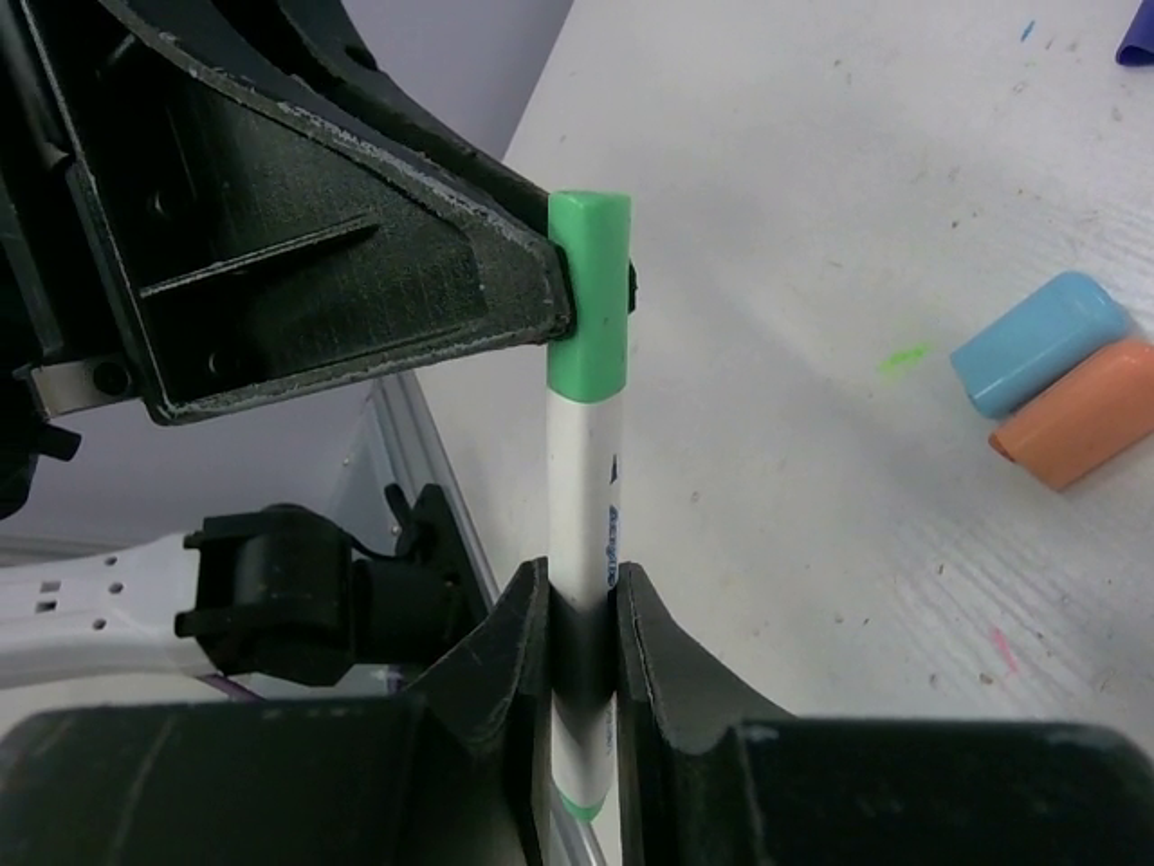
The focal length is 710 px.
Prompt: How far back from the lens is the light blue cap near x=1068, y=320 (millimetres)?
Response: approximately 185 millimetres

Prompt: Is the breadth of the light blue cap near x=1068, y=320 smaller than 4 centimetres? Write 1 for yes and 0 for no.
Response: 1

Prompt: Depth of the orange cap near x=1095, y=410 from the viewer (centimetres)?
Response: approximately 17.6 centimetres

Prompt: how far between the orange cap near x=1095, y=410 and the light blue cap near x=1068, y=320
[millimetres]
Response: approximately 26 millimetres

